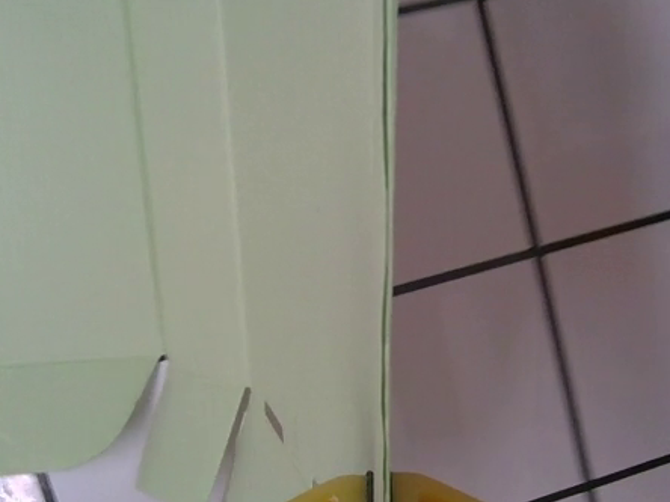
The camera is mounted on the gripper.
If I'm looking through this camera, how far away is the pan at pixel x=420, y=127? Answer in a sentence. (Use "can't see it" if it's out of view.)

can't see it

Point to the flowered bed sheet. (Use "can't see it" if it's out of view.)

can't see it

Give the pixel coordinates of the pale sheet. (Use "can't see it" if it's out of view.)

x=187, y=149

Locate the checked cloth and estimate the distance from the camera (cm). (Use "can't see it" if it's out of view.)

can't see it

Work out how far point x=124, y=489 is from the camera's viewpoint. Tell me briefly.

About 21.7 cm.

